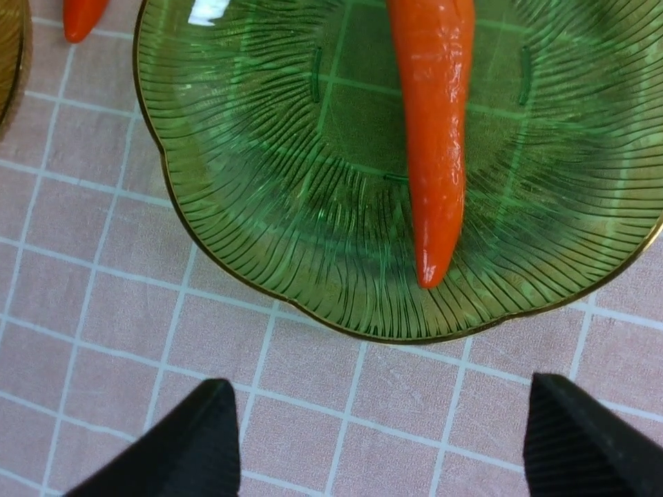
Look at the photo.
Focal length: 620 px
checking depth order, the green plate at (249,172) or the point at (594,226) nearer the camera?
The point at (594,226).
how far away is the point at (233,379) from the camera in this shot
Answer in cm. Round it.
Somewhere near 31 centimetres.
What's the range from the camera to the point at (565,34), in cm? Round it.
I'd estimate 29 centimetres.
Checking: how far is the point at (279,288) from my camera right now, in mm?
It's roughly 279 millimetres from the lens.
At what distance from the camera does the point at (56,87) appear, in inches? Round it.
It's roughly 14 inches from the lens.
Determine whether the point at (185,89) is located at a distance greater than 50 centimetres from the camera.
no
